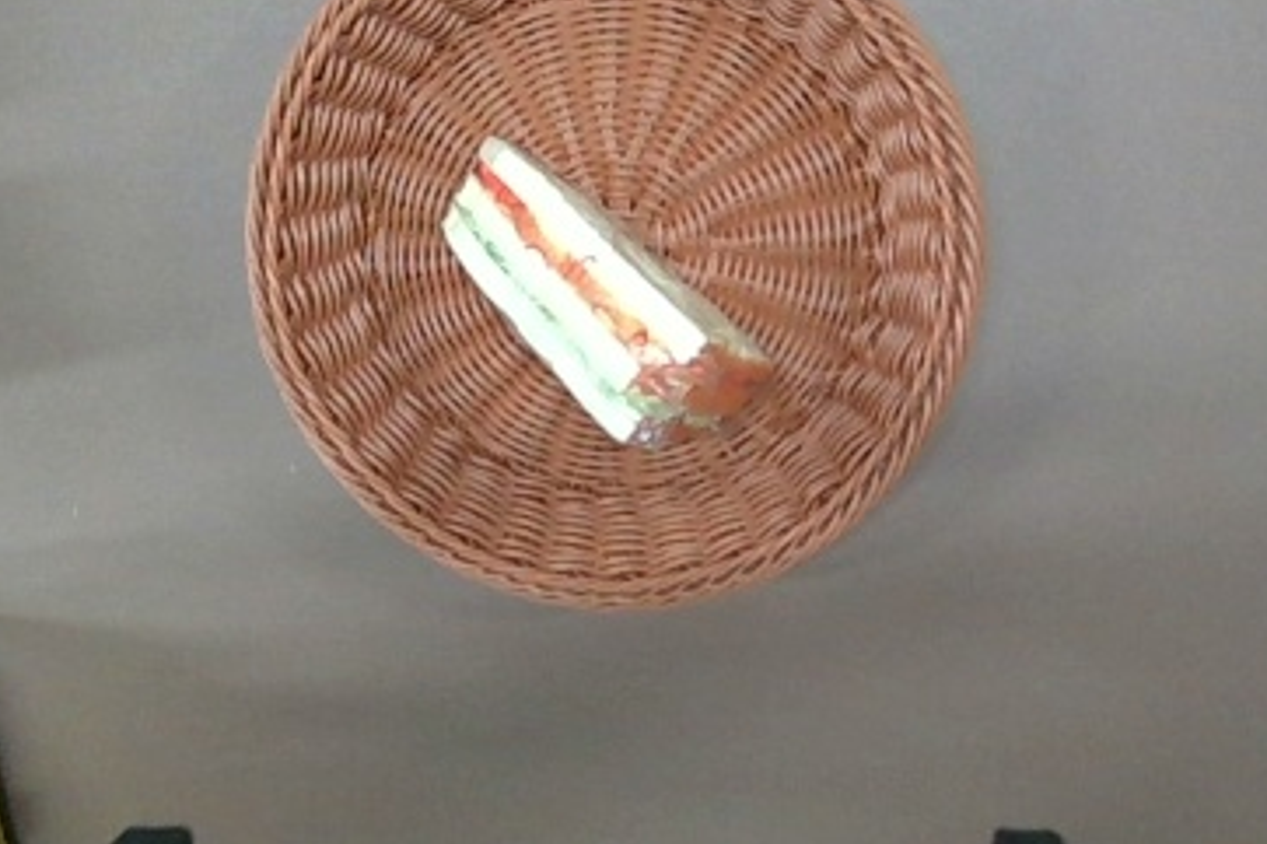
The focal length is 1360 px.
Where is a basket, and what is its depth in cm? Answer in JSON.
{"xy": [652, 29], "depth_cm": 56.3}
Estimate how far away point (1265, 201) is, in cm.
58.4
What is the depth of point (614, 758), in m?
0.645
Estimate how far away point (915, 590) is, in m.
0.624
